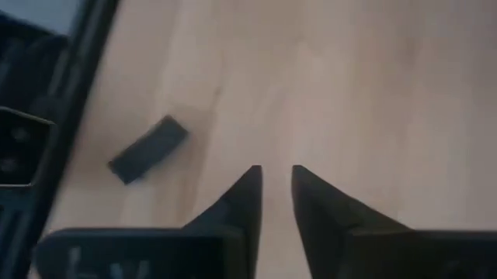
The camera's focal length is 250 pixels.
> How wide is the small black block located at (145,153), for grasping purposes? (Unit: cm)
Somewhere near 2.0 cm.
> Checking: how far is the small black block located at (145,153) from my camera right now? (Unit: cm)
The camera is 17.0 cm from the small black block located at (145,153).
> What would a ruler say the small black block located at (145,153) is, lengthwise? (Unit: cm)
5.4 cm end to end.
